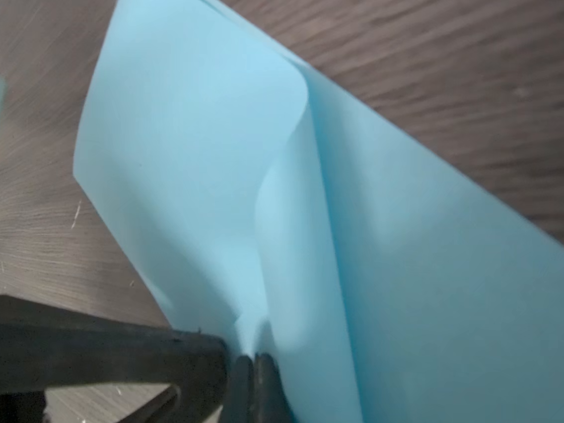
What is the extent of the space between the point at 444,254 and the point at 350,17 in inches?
1.94

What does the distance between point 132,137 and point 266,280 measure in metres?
0.074

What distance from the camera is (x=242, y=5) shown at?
0.085m

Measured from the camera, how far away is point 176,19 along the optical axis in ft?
0.315

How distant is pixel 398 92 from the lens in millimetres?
66

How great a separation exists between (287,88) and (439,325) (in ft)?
0.188

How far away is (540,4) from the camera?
0.170 ft

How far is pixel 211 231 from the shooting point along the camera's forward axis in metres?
0.103

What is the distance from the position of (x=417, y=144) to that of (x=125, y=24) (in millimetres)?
109

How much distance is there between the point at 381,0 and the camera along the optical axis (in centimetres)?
6.5

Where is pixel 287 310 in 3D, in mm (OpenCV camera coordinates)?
(1, 23, 87)

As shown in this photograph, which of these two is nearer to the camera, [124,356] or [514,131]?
[514,131]

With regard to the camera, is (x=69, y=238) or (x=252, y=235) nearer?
(x=252, y=235)

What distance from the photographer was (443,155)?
0.063 meters

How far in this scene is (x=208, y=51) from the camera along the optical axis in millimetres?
91

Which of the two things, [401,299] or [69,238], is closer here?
[401,299]

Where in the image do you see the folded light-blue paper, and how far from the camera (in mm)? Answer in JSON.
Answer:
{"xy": [343, 198], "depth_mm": 76}

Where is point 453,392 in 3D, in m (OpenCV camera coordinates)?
(0.032, 0.032, 0.069)
